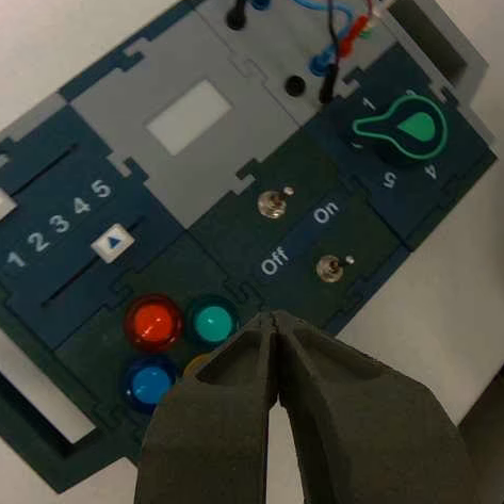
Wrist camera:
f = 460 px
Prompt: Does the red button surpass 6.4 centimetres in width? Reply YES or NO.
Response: NO.

